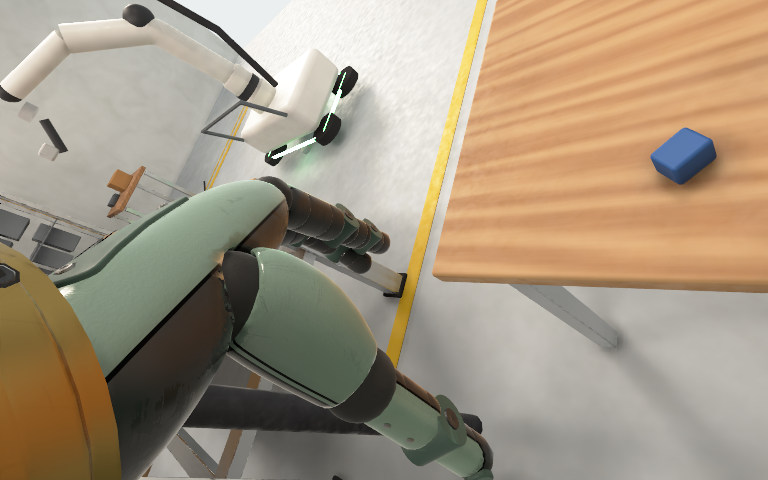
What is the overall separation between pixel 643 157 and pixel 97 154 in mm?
7587

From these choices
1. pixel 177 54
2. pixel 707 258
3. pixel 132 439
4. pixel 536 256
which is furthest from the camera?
pixel 177 54

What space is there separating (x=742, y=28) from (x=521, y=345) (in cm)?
99.8

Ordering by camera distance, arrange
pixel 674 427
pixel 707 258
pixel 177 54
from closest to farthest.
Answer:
pixel 707 258 → pixel 674 427 → pixel 177 54

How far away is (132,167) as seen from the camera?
6449 mm

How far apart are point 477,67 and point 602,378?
165.2cm

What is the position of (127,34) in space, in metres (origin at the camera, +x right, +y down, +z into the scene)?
(-1.598, -1.280, 2.382)

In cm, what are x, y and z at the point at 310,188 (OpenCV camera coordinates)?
(-55.6, -39.0, 289.3)

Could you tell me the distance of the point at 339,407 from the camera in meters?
0.088

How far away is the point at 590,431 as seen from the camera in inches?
41.06

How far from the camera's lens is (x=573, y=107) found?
2.069ft

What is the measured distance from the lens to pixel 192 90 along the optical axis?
23.516 feet

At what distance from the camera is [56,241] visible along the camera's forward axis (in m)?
4.443

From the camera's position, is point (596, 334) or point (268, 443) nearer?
point (596, 334)

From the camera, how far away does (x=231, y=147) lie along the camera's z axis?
5.099 metres

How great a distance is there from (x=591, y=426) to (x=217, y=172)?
199.40 inches

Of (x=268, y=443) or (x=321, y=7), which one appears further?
(x=321, y=7)

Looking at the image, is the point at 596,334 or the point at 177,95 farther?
the point at 177,95

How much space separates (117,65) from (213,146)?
237.3 cm

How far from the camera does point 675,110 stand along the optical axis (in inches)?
20.21

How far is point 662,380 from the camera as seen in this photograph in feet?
3.217

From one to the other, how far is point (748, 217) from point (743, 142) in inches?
3.83

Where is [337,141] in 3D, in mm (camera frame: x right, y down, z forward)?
(-353, -747, 2900)
